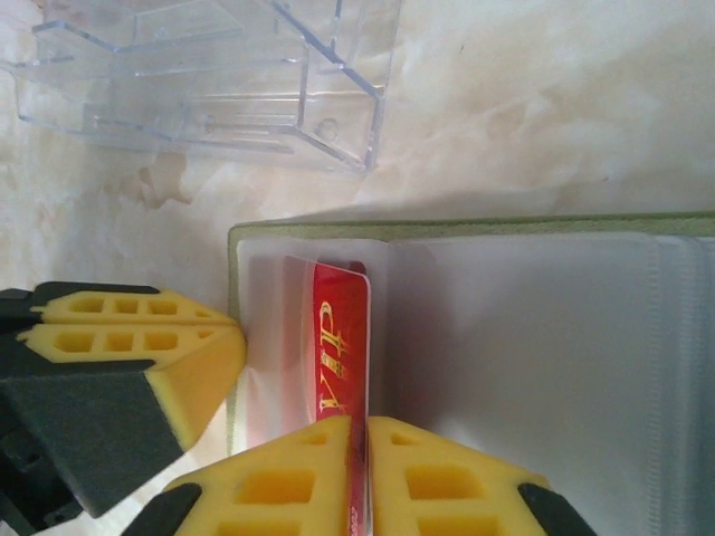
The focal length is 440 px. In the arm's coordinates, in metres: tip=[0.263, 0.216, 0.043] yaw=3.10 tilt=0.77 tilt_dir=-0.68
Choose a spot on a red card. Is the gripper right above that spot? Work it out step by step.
Red card: at (341, 336)
Spot straight below the gripper: (433, 400)
Offset right in the image ≈ -0.008 m
Offset up in the image ≈ 0.020 m
Image right, in the arm's axes = (cos(yaw), sin(yaw)) = (cos(3.10), sin(3.10)) = (-0.999, 0.042)
Image up, in the arm's axes = (-sin(yaw), cos(yaw)) = (-0.042, -0.999)
Move = offset right × image right + offset up × image up = -0.008 × (-0.999, 0.042) + 0.020 × (-0.042, -0.999) = (0.007, -0.020) m
Target = tip + move = (0.263, 0.216) + (0.007, -0.020) = (0.270, 0.196) m
Length of the move = √(0.007² + (-0.020)²) = 0.021 m
Lined up (within 0.02 m)? 0.021 ≥ 0.02, so no
